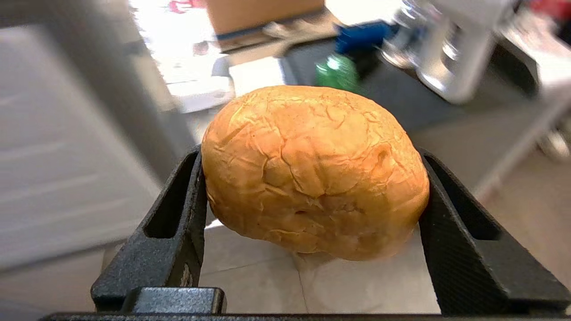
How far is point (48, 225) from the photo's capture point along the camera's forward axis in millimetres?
317

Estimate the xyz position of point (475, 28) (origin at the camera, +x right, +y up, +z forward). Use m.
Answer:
(0.285, 0.198, 0.425)

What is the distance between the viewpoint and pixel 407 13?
0.528m

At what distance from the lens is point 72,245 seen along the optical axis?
35.6 centimetres

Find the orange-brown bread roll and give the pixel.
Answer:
(314,172)

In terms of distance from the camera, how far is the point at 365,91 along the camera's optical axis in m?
0.512

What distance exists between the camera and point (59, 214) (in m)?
0.311

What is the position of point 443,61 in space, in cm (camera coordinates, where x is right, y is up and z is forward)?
(27.9, 17.5, 50.5)

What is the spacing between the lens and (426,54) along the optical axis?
0.513m

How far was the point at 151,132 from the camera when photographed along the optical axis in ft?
0.952

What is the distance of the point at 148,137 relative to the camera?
0.291 meters
